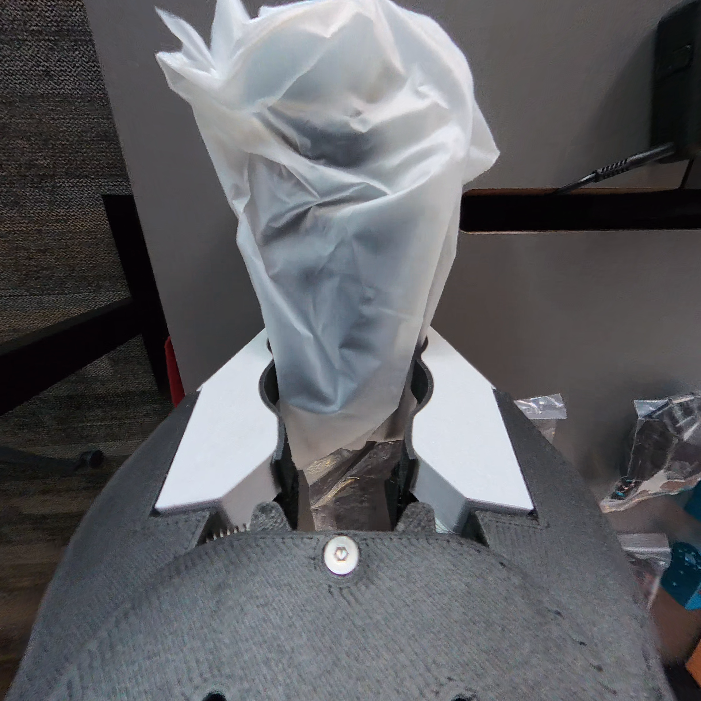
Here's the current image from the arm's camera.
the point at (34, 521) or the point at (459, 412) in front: The point at (459, 412).
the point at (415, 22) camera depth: 3.0 inches.
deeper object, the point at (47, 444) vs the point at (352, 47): The point at (47, 444).
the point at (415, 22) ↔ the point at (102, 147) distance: 36.8 inches.
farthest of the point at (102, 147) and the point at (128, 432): The point at (128, 432).
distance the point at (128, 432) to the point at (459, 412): 48.0 inches.
